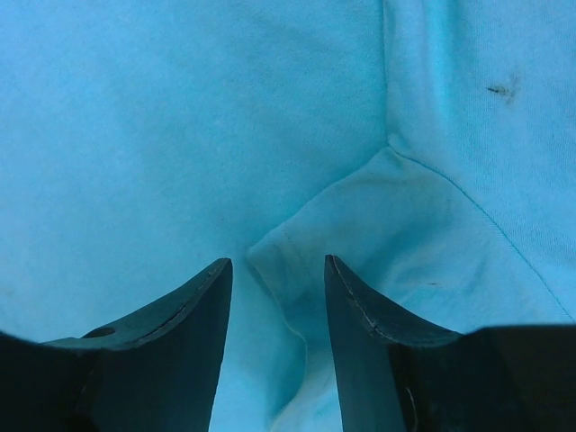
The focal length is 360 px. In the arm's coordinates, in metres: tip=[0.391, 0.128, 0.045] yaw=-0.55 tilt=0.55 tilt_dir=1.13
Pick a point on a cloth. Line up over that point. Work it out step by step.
Cloth: pixel (454, 222)
Where the gripper would land: (279, 255)
Error right in the picture ≈ 0.070 m
Error up in the picture ≈ 0.020 m
Picture right, in the arm's axes = (cos(yaw), sin(yaw)) = (cos(-0.55), sin(-0.55)) = (0.853, -0.523)
Picture up, in the arm's axes = (-sin(yaw), cos(yaw)) = (0.523, 0.853)
Move = error right * picture right + error up * picture up = 0.070 * (0.853, -0.523) + 0.020 * (0.523, 0.853) = (0.070, -0.020) m
Goal = tip + move = (0.391, 0.128) + (0.070, -0.020) = (0.461, 0.108) m
Length of the move = sqrt(0.070^2 + (-0.020)^2) = 0.073 m
Lined up already (within 0.02 m)? 0.073 >= 0.02, so no
